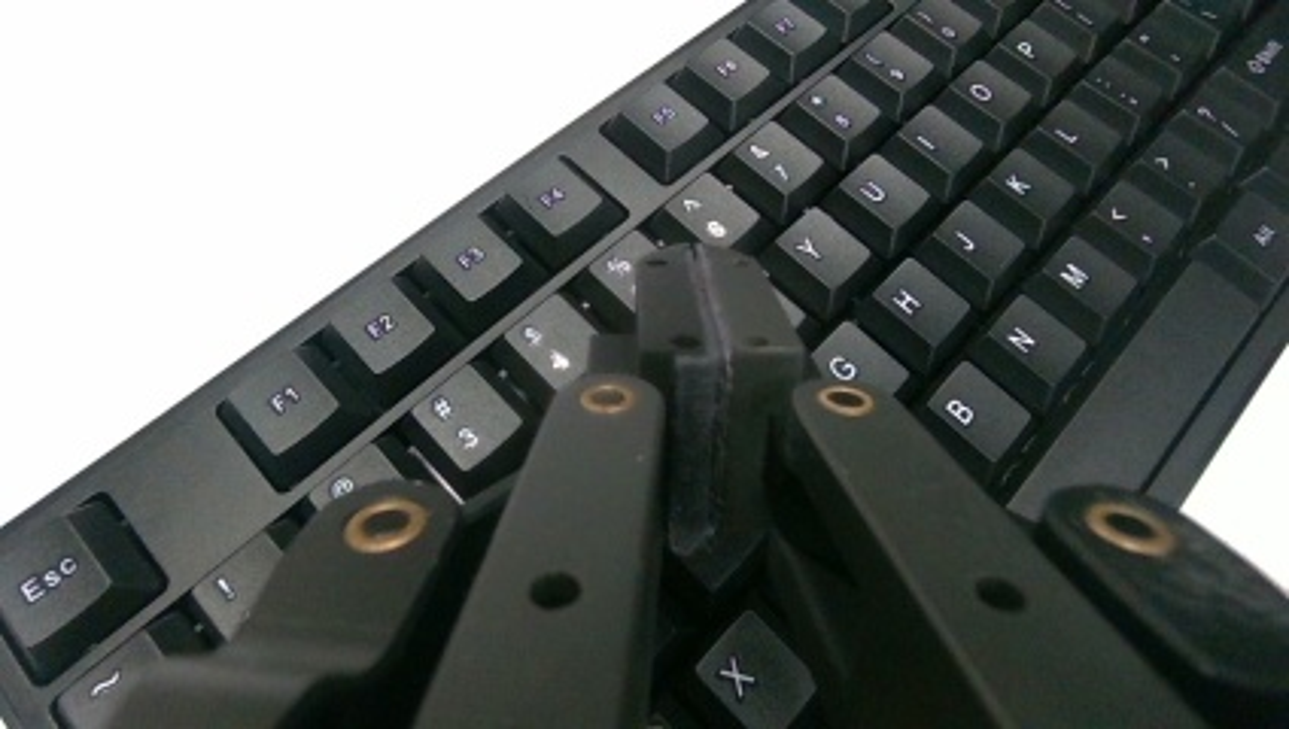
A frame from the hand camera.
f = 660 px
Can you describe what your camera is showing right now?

I see a black computer keyboard lying diagonally across a plain white surface. My dark gripper reaches in from the bottom of the view, with its jaws closed together over the keys and hiding some of them.

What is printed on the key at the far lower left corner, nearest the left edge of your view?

The letters "Esc".

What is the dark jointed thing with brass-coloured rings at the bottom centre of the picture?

It is my own gripper, with its jaws closed.

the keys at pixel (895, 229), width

Approx. 1.6 cm.

